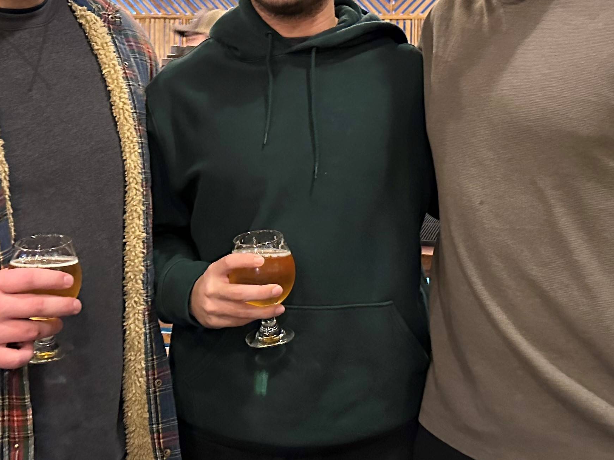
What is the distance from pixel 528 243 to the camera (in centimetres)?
180

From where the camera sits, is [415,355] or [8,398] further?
[415,355]

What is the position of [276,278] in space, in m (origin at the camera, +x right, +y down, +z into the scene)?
(-0.06, 0.09, 1.76)

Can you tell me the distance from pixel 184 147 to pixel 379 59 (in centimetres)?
47

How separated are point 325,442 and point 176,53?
2694mm

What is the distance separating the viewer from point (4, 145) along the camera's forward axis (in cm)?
167

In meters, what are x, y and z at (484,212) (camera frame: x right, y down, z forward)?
(0.34, -0.04, 1.84)

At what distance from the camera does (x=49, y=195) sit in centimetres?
173

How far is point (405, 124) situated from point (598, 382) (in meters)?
0.64

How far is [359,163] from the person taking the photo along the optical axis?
1.97m

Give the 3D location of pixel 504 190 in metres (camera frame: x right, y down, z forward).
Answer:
(0.37, -0.08, 1.82)

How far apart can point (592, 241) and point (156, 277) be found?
2.82 ft

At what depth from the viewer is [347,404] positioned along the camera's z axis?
193 centimetres

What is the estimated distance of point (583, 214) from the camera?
5.80 ft

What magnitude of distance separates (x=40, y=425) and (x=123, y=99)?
0.65 metres

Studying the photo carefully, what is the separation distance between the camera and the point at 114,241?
185 cm

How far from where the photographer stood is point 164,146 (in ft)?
6.64

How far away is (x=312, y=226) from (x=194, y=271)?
0.85ft

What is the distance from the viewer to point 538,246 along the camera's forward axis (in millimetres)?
1792

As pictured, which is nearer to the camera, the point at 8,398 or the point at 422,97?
the point at 8,398
